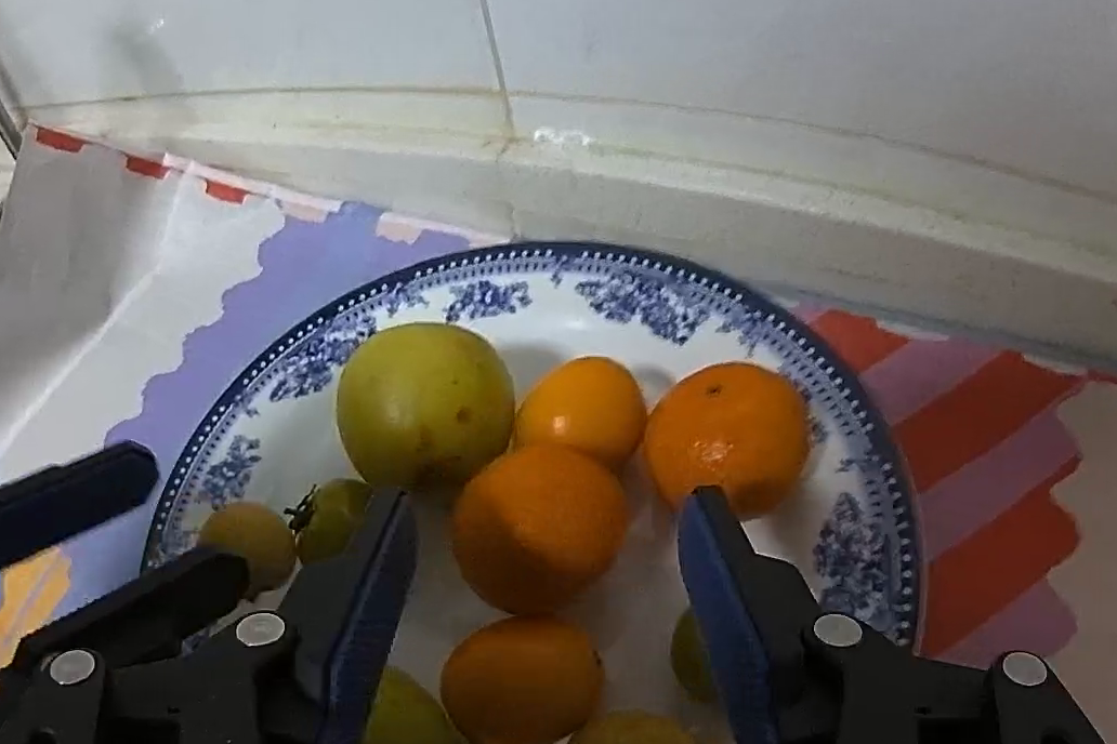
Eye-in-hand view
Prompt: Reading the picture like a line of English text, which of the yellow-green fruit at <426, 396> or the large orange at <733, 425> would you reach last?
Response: the large orange

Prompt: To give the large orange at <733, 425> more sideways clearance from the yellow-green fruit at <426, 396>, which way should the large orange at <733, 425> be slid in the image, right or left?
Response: right

